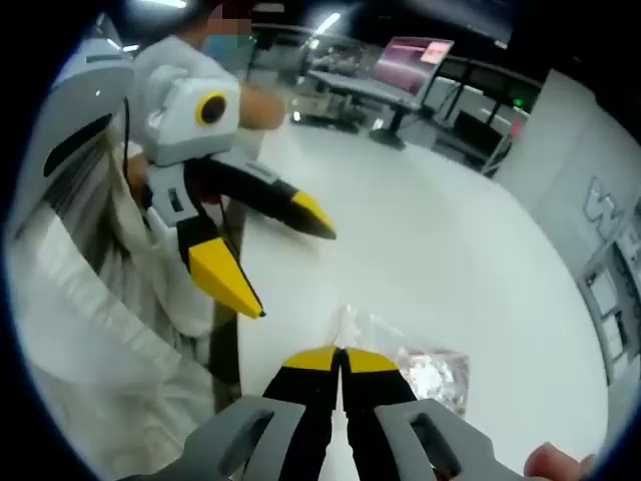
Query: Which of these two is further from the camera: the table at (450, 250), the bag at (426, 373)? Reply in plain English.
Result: It would be the table.
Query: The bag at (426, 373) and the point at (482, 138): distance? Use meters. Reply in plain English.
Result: Looks like 3.214 meters.
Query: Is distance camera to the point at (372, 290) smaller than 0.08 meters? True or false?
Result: false
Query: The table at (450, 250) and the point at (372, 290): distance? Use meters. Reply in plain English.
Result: About 0.151 meters.
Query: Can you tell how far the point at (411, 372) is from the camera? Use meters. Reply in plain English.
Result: Looks like 0.131 meters.
